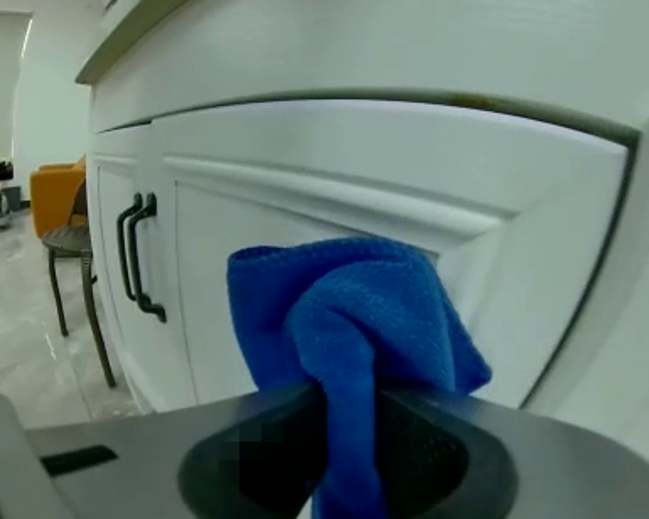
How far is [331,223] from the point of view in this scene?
0.108 m

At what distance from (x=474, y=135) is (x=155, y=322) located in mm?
347

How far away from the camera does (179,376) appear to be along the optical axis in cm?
28.4

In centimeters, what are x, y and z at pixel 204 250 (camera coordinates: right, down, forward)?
(-8.4, -0.6, 17.3)

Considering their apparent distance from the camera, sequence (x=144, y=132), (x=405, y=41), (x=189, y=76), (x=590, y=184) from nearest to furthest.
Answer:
(x=590, y=184) → (x=405, y=41) → (x=189, y=76) → (x=144, y=132)

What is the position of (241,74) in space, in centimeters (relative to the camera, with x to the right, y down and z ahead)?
(-4.7, -9.9, 11.8)

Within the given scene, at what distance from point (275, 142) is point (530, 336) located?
0.442ft

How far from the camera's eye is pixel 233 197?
0.467 feet

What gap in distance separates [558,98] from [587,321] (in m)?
0.073

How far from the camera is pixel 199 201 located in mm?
165

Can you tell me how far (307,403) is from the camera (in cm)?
8.2

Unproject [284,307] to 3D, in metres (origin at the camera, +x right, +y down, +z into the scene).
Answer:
(-0.018, 0.021, 0.109)

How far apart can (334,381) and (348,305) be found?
0.030m

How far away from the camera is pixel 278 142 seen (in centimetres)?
11.4

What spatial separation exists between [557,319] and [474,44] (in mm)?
98

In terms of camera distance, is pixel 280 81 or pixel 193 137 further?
pixel 193 137

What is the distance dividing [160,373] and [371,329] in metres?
0.387

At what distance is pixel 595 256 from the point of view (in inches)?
2.09

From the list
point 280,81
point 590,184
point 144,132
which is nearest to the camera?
point 590,184

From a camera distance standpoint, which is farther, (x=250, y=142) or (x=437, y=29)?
(x=250, y=142)

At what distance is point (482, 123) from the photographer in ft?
0.215

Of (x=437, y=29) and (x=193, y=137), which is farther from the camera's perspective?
(x=193, y=137)

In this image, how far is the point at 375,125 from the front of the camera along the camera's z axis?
0.283ft
